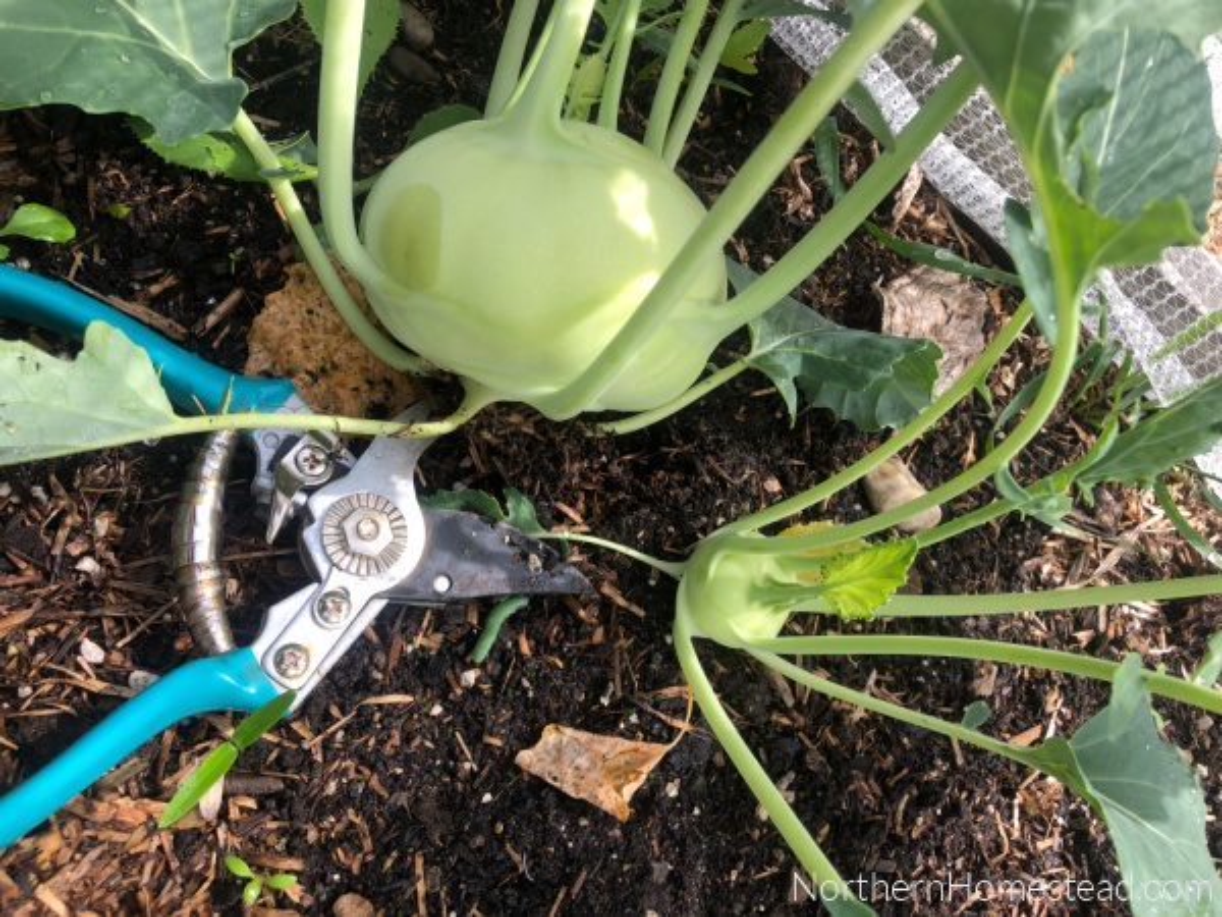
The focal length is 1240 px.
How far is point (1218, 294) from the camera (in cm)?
39.3
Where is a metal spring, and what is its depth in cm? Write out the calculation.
Position in the image: (204, 545)
Opposite edges: (202, 649), (210, 435)
Apparent size = √((210 − 202)² + (649 − 435)²) = 214 px
Actual size ≈ 5.0 cm
Depth = focal length × actual size / apparent size = 1240 × 5.0 / 214 = 29.0 cm
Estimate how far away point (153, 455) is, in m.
0.314
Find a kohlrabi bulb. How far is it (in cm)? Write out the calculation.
Position in the image: (540, 257)
Opposite edges: (365, 208), (724, 327)
Apparent size = √((724 − 365)² + (327 − 208)²) = 378 px
Actual size ≈ 8.1 cm
Depth = focal length × actual size / apparent size = 1240 × 8.1 / 378 = 26.6 cm
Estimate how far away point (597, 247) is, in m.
0.265
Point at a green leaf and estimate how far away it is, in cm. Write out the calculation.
Position in the image: (840, 363)
Opposite edges: (730, 280), (929, 400)
Apparent size = √((929 − 730)² + (400 − 280)²) = 232 px
Actual size ≈ 6.0 cm
Depth = focal length × actual size / apparent size = 1240 × 6.0 / 232 = 32.1 cm
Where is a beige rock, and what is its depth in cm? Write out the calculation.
Position in the image: (324, 353)
Opposite edges: (263, 304), (398, 412)
Apparent size = √((398 − 263)² + (412 − 304)²) = 173 px
Actual size ≈ 4.5 cm
Depth = focal length × actual size / apparent size = 1240 × 4.5 / 173 = 32.3 cm
